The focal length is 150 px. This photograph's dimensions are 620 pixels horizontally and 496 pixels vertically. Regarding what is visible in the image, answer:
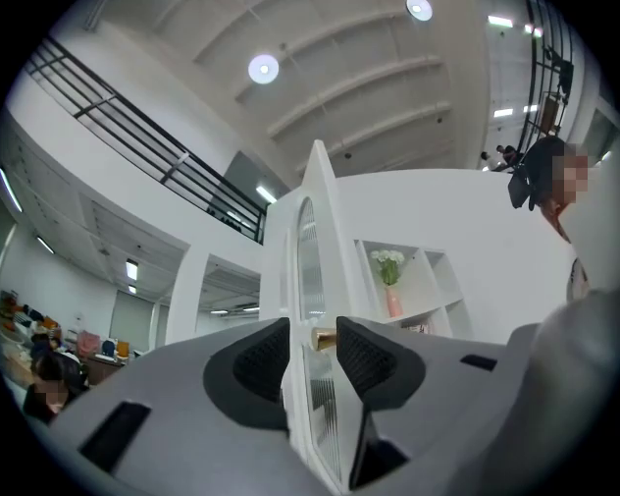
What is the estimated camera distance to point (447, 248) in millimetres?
858

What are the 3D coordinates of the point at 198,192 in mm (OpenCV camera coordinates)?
(-1543, -769, 1692)

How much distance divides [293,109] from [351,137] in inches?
71.83

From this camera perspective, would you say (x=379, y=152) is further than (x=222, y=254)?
Yes

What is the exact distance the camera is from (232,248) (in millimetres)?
1729

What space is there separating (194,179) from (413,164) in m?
5.862

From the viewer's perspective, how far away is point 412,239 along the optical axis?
1055mm

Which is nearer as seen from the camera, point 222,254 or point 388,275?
point 388,275

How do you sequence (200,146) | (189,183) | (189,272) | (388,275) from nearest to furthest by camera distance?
(388,275), (189,272), (189,183), (200,146)

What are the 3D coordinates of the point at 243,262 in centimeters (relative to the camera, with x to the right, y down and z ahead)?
(-84.9, 19.1, 180.3)

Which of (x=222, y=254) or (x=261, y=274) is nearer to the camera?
(x=222, y=254)

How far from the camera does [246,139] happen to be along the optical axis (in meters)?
2.716

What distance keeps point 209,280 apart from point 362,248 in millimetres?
2380

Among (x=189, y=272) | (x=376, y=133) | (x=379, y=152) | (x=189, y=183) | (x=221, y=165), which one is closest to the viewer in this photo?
(x=189, y=272)

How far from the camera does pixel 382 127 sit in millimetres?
3208

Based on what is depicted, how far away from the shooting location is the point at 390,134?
10.851 ft

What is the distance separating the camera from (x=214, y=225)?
5.197ft

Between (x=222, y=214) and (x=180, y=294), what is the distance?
1.329m

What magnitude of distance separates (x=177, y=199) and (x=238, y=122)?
2729 mm

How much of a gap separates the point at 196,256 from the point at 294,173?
4.005 metres

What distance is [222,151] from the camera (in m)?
2.318

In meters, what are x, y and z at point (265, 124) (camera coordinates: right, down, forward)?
(-1.245, -3.432, 3.289)

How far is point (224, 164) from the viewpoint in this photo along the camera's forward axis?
2314 millimetres
